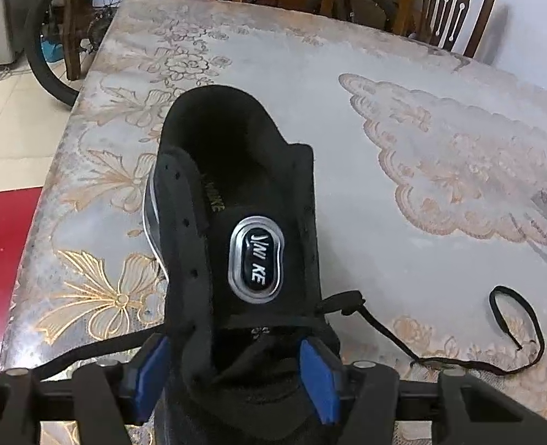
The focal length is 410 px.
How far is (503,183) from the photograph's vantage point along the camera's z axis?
48.4 cm

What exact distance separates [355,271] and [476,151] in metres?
0.321

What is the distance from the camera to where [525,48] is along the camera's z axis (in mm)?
1260

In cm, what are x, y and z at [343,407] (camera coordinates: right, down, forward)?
(1.8, 4.4, 9.1)

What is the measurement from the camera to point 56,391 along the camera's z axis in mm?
83

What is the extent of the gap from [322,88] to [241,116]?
0.942 feet

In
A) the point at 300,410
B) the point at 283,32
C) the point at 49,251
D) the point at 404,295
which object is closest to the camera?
the point at 300,410

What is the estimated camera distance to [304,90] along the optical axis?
50.1cm

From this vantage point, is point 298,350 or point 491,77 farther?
point 491,77

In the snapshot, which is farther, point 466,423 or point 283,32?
point 283,32

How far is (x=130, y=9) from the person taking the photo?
588 mm

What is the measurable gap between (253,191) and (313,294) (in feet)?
0.240

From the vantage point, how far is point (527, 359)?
30.6cm

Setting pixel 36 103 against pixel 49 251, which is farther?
pixel 36 103

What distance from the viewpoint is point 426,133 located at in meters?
0.507

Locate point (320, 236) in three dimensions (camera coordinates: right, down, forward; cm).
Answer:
(3.9, 1.1, 34.1)

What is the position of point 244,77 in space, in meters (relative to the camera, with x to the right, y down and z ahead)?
(-0.034, -0.180, 0.488)

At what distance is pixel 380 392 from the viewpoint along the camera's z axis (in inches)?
3.28

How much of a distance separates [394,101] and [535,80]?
113.6cm

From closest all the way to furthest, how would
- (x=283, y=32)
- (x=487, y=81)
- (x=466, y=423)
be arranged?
(x=466, y=423), (x=283, y=32), (x=487, y=81)

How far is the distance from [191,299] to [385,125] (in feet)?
1.284

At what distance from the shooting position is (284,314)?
19.0 cm

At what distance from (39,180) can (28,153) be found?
169mm
